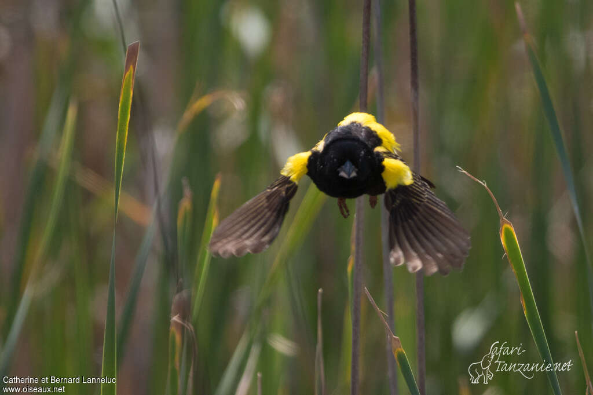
| range to the flying bird near <351, 178> | 0.493 m |
